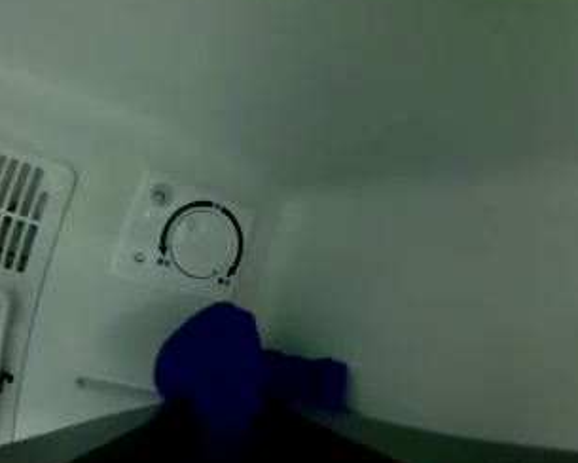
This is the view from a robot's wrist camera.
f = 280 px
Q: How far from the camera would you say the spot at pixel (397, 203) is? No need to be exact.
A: 13 cm
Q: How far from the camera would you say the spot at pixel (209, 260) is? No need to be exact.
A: 14 cm
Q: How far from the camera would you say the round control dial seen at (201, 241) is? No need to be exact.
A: 14 cm
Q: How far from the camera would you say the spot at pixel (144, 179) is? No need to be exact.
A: 12 cm
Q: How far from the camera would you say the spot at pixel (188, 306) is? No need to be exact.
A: 14 cm
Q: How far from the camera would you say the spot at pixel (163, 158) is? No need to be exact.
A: 13 cm
